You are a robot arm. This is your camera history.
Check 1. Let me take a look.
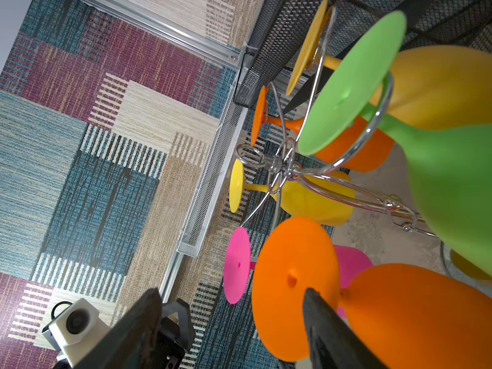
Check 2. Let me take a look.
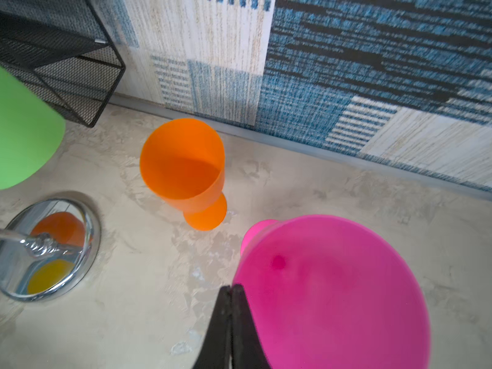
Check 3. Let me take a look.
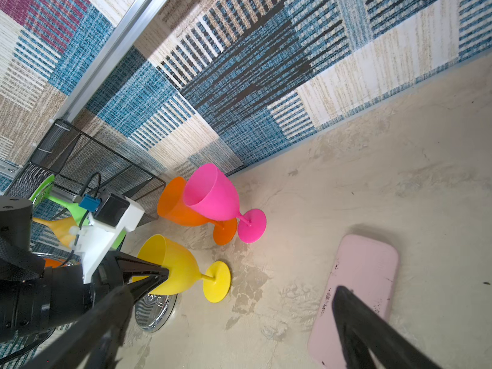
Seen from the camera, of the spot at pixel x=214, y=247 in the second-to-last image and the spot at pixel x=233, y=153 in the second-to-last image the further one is the spot at pixel x=233, y=153 in the second-to-last image.
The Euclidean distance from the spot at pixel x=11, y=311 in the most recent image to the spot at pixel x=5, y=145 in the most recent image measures 664 millimeters.
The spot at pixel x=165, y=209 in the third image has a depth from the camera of 421 millimeters.
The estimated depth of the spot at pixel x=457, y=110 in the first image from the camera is 157 millimeters.
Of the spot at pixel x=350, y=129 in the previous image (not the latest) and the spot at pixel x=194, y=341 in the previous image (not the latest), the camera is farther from the spot at pixel x=350, y=129 in the previous image (not the latest).
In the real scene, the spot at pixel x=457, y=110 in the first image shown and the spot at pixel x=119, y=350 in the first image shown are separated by 230 millimeters, point to point.
